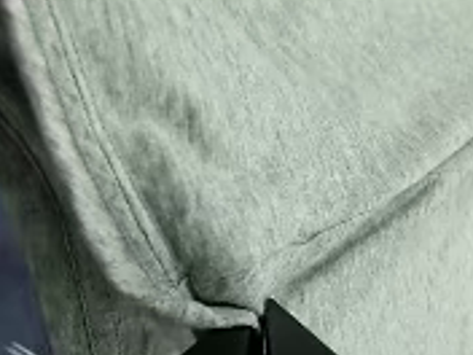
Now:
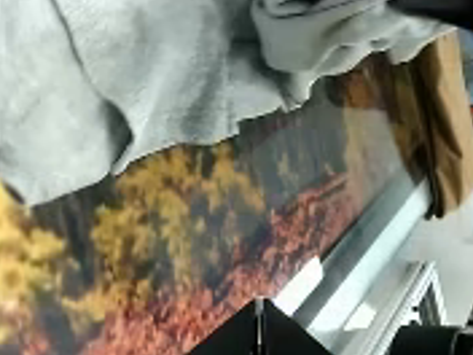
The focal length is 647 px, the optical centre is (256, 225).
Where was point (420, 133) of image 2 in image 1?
out of view
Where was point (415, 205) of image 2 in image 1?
out of view
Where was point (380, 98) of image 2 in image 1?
out of view
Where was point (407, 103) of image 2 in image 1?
out of view
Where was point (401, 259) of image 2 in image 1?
out of view
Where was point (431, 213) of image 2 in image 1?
out of view
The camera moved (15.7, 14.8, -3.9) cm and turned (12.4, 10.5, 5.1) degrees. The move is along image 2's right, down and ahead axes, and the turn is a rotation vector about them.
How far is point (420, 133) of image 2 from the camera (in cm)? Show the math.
Match in image 1: out of view, so can't triangulate
Depth by eye ≈ 93.0 cm
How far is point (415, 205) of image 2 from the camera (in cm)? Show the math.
Match in image 1: out of view, so can't triangulate
Depth by eye ≈ 89.9 cm
